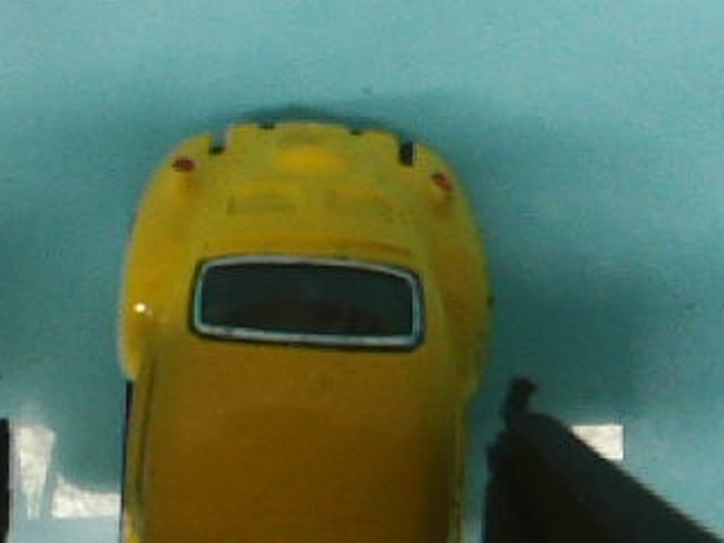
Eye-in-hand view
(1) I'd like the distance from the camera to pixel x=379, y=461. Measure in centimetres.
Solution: 12.3 centimetres.
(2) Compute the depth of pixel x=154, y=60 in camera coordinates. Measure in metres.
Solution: 0.161 metres.
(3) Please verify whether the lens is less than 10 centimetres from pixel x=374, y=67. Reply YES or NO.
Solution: NO.
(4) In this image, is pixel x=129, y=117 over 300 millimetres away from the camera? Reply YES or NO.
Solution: NO.
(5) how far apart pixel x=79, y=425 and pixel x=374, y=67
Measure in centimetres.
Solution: 6.9 centimetres.
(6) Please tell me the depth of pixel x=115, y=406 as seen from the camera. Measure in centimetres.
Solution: 16.6 centimetres.
